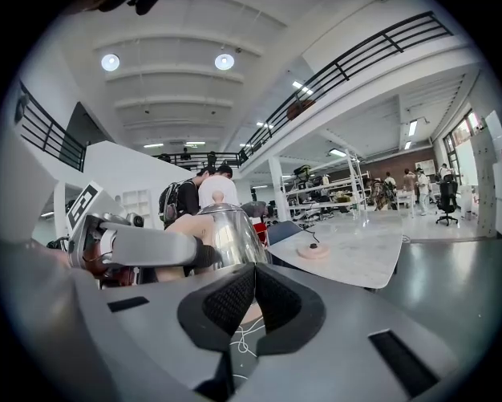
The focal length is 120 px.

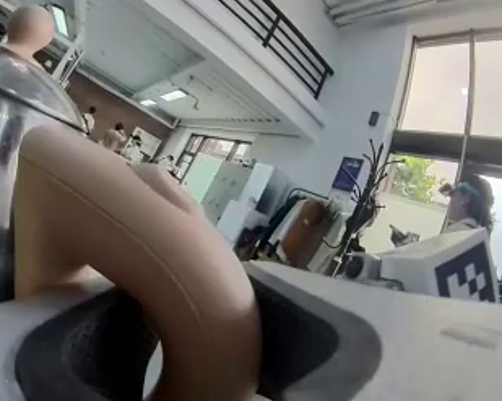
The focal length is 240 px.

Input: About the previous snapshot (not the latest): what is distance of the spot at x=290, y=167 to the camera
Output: The spot at x=290, y=167 has a depth from the camera of 16.2 ft.
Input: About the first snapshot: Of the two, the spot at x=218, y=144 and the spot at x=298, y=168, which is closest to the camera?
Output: Checking the spot at x=218, y=144 against the spot at x=298, y=168, the one with less depth is the spot at x=298, y=168.
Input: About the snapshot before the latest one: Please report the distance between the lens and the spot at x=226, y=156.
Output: The camera is separated from the spot at x=226, y=156 by 18.8 ft.
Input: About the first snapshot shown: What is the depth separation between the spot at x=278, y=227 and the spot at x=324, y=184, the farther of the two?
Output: Taking the spot at x=278, y=227 as the reference, the spot at x=324, y=184 is farther away by 4.2 ft.
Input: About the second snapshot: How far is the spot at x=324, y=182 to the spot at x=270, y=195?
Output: As the crow flies, the spot at x=324, y=182 to the spot at x=270, y=195 is 2.6 ft.
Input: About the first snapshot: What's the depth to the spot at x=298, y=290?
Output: The depth of the spot at x=298, y=290 is 0.2 ft.
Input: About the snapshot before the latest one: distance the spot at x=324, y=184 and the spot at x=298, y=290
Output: Between the spot at x=324, y=184 and the spot at x=298, y=290, the distance is 9.0 ft.
